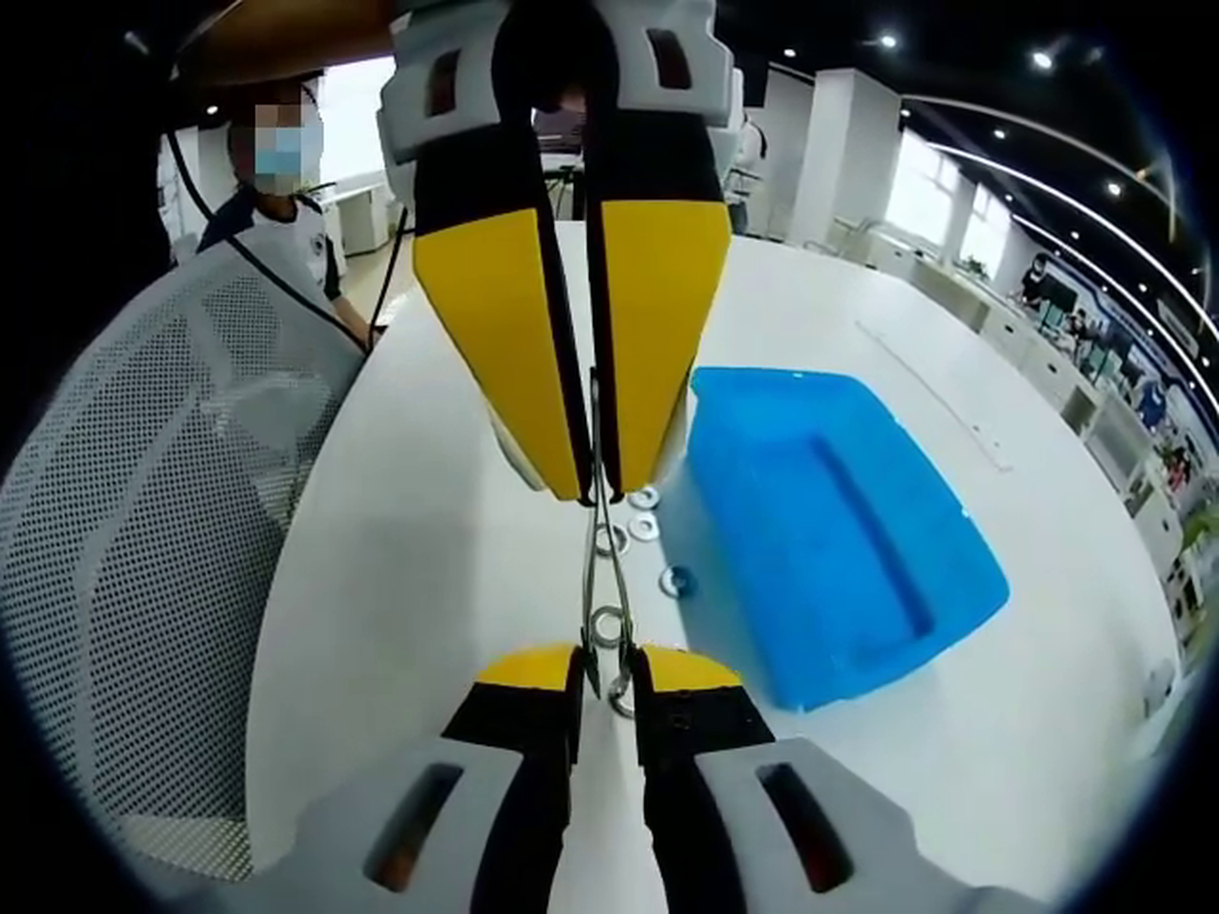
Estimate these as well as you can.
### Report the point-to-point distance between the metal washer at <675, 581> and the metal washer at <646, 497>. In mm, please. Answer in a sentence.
The metal washer at <675, 581> and the metal washer at <646, 497> are 50 mm apart.

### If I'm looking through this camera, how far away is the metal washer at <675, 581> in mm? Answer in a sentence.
From the viewpoint of this photo, the metal washer at <675, 581> is 171 mm away.

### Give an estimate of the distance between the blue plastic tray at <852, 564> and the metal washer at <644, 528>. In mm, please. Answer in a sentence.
The distance separating the blue plastic tray at <852, 564> and the metal washer at <644, 528> is roughly 112 mm.

